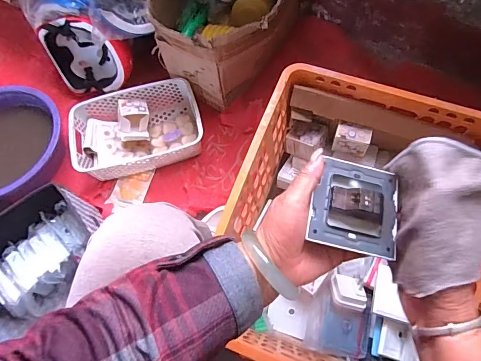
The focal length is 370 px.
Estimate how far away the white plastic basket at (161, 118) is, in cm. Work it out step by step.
Edges: (68, 148), (200, 114)
Real span ≈ 33.5 cm
Span in the image = √((200 - 68)² + (148 - 114)²) = 136 px
Distance from the camera = focal length × real span / span in the image = 370 × 33.5 / 136 = 91.1 cm
